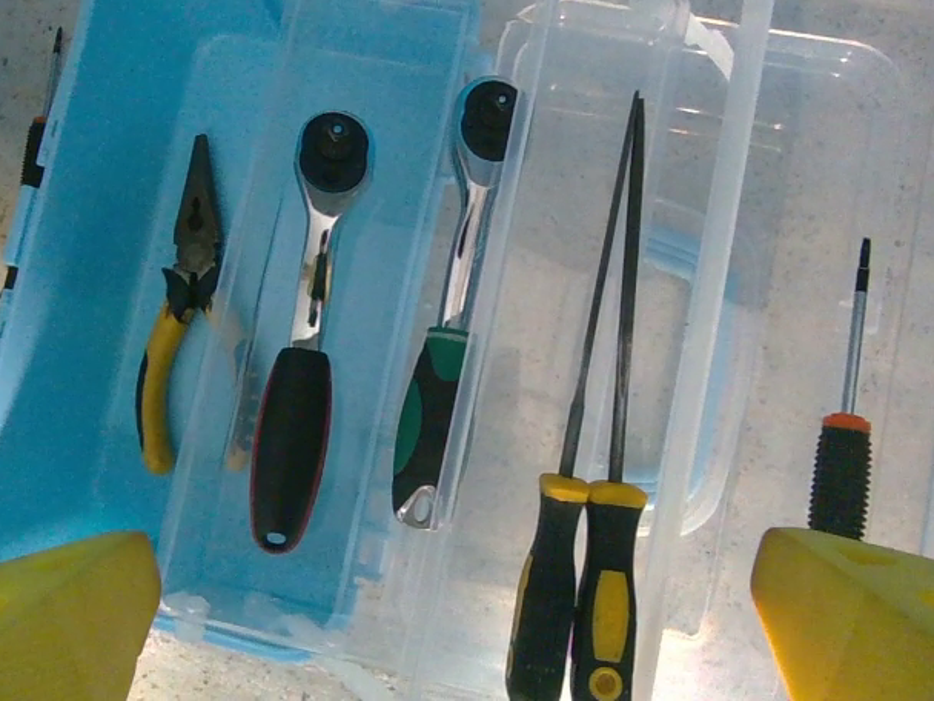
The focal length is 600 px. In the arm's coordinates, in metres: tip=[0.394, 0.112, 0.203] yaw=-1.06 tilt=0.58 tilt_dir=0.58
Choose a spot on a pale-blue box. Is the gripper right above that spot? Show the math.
Pale-blue box: pixel (89, 209)
Going straight down, the gripper lands at: (465, 484)
Gap right in the picture ≈ -0.158 m
Gap up in the picture ≈ 0.108 m
Picture right, in the arm's axes = (cos(yaw), sin(yaw)) = (cos(-1.06), sin(-1.06)) = (0.489, -0.872)
Picture up, in the arm's axes = (-sin(yaw), cos(yaw)) = (0.872, 0.489)
Move = gap right × picture right + gap up × picture up = -0.158 × (0.489, -0.872) + 0.108 × (0.872, 0.489) = (0.017, 0.191) m
Goal = tip + move = (0.394, 0.112) + (0.017, 0.191) = (0.411, 0.303) m
Length of the move = √(0.017² + 0.191²) = 0.192 m
Lined up (within 0.02 m)? 0.192 ≥ 0.02, so no
